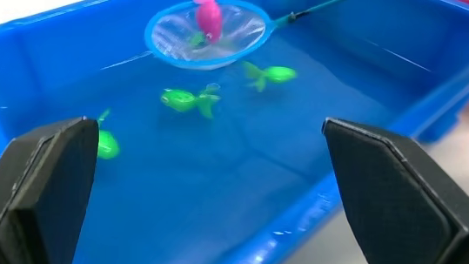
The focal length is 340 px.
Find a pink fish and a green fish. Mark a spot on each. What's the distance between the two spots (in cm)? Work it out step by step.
Pink fish: pixel (208, 16), depth ≈ 22.2 cm
Green fish: pixel (183, 101), depth ≈ 23.0 cm
Gap across the image ≈ 5.7 cm
Depth gap = 23.0 - 22.2 = 0.8 cm
Straight-line distance = √(gap across the image² + depth gap²) = √(5.7² + 0.8²) = 5.8 cm
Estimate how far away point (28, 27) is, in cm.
21.4
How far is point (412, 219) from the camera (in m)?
0.064
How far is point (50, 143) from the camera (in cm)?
7.0
